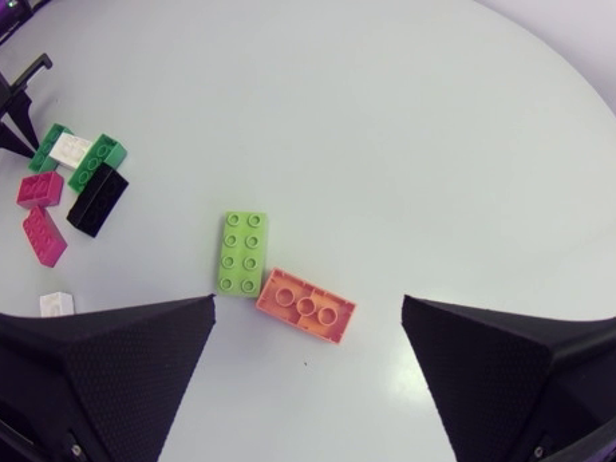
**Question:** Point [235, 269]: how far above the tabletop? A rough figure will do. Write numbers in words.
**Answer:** Two centimetres.

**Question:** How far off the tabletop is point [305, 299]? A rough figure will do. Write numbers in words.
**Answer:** Two centimetres.

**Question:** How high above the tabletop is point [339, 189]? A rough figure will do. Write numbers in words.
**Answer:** Zero centimetres.

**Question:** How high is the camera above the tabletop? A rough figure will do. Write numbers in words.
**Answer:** Twenty-three centimetres.

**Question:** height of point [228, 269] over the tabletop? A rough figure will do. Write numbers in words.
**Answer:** Two centimetres.

